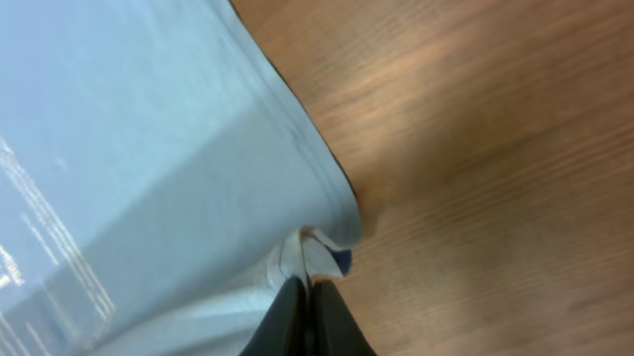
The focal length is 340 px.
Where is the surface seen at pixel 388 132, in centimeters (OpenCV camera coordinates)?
(4.0, -2.6, 19.5)

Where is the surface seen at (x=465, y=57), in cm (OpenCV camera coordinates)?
(7.6, -6.2, 17.4)

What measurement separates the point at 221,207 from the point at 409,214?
126 mm

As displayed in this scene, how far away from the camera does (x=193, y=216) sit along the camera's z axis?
246 millimetres

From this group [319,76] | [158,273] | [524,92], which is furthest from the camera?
[158,273]

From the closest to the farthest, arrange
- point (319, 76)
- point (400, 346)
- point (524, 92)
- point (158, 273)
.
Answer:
point (524, 92) < point (319, 76) < point (400, 346) < point (158, 273)

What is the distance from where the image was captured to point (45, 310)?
33.0cm

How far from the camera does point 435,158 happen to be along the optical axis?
191 millimetres

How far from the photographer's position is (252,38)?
0.204 metres

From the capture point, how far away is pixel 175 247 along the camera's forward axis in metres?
0.255

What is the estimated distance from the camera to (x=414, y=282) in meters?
0.211

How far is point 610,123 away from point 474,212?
7.4 centimetres

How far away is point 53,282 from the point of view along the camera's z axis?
0.315 meters

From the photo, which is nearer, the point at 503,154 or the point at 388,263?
the point at 503,154

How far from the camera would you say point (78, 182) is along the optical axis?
0.906 ft

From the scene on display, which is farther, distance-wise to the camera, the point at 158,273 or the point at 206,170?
the point at 158,273

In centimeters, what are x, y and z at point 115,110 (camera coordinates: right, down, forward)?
(-15.0, -5.0, 24.8)

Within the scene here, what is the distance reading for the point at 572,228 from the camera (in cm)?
17.9

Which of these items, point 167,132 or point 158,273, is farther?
point 158,273

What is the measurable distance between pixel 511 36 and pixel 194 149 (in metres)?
0.200

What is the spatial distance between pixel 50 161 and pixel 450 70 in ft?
1.035

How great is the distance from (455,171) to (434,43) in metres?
0.069

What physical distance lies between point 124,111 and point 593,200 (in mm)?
297
